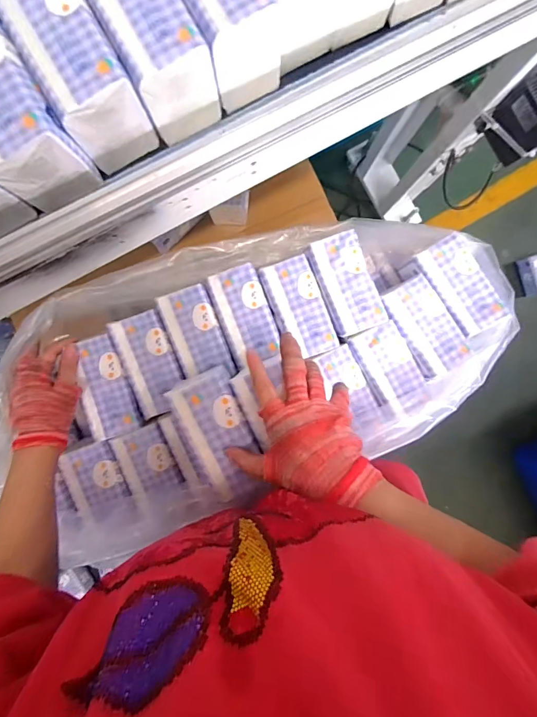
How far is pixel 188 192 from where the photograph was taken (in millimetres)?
366

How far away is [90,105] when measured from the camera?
0.268 meters

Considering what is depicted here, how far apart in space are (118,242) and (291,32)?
0.819ft

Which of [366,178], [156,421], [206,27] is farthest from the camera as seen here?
[366,178]

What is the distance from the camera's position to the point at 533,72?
1.858 feet

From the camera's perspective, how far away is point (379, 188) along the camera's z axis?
115.5cm

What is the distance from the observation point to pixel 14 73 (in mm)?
258

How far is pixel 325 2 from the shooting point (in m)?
0.300

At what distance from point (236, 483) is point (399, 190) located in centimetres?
91.3

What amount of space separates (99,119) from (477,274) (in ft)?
1.403

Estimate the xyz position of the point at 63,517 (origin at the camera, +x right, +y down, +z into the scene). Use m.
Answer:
(-0.237, 0.183, 0.440)

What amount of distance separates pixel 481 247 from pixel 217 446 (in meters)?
0.394

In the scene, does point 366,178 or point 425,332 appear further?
point 366,178

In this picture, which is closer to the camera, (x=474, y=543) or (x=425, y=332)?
(x=474, y=543)

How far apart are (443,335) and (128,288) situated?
39.8 centimetres

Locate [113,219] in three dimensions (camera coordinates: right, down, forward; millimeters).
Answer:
(-144, -130, 342)

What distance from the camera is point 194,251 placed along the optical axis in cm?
49.8

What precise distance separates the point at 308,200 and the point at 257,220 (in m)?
0.104

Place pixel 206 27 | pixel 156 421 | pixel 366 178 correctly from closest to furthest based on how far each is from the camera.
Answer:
1. pixel 206 27
2. pixel 156 421
3. pixel 366 178

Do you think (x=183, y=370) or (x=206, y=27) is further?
(x=183, y=370)

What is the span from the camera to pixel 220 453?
0.369m

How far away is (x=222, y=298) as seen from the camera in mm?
447

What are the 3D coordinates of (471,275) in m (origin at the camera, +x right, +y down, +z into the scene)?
(0.243, -0.101, 0.457)
